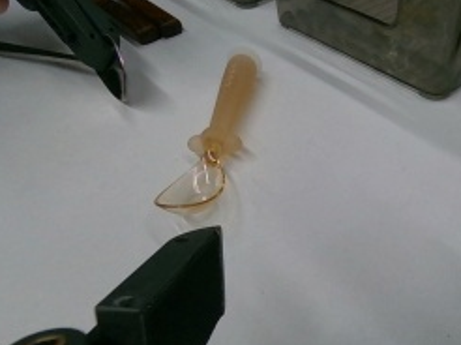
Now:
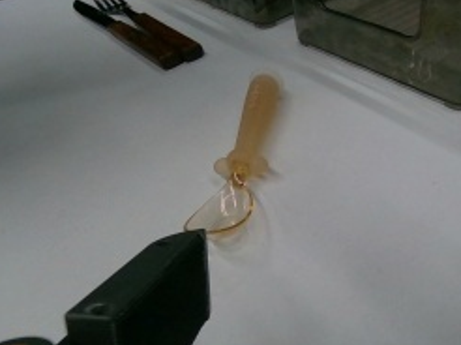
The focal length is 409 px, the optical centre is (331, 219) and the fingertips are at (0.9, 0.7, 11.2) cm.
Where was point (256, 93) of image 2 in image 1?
[233, 72]
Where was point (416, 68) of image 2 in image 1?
[394, 56]
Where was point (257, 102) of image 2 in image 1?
[234, 81]
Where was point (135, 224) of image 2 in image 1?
[106, 197]
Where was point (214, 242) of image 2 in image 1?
[185, 217]
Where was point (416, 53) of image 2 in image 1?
[395, 42]
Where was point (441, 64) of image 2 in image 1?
[418, 54]
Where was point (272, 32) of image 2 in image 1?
[253, 13]
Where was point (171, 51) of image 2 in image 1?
[149, 25]
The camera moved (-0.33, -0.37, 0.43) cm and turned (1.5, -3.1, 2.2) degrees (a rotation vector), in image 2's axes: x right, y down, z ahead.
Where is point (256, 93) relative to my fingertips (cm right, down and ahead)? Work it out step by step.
Match in image 1: (233, 72)
Lens distortion: small
Corrected for the turn = (233, 72) rotated by (-1.5, 3.1, -2.2) degrees = (252, 89)
Shift in x = 252 - 256 = -4 px, too small to triangulate
Depth ~ 23.2 cm
Right of the camera = (x - centre x) * depth / focal length = (256 - 331) * 23.2 / 409 = -4.3 cm
Down from the camera = (y - centre y) * depth / focal length = (93 - 219) * 23.2 / 409 = -7.1 cm
Offset = (right, down, depth) - fingertips = (-4.3, -7.1, 23.2) - (0.9, 0.7, 11.2) = (-5.2, -7.8, 12.0) cm
Is that point where the fingertips would close? no
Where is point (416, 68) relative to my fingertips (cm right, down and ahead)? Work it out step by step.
Match in image 1: (394, 56)
Lens distortion: small
Corrected for the turn = (394, 56) rotated by (-1.5, 3.1, -2.2) degrees = (410, 64)
Shift in x = 410 - 416 = -6 px, too small to triangulate
Depth ~ 23.0 cm
Right of the camera = (x - centre x) * depth / focal length = (416 - 331) * 23.0 / 409 = 4.8 cm
Down from the camera = (y - centre y) * depth / focal length = (68 - 219) * 23.0 / 409 = -8.5 cm
Offset = (right, down, depth) - fingertips = (4.8, -8.5, 23.0) - (0.9, 0.7, 11.2) = (3.9, -9.2, 11.8) cm
Is that point where the fingertips would close? no
